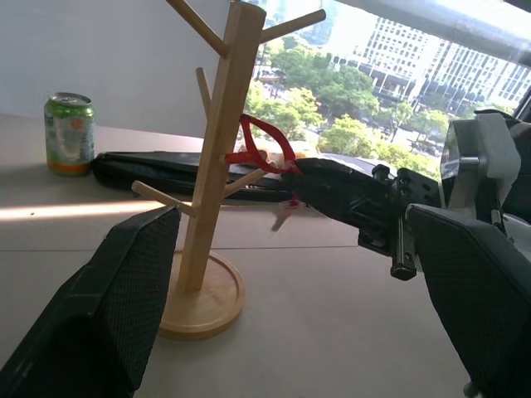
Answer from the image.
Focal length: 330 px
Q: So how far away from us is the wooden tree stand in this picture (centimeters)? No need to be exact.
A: 24
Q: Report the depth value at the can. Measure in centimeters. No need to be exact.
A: 44
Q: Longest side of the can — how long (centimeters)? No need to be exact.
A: 12
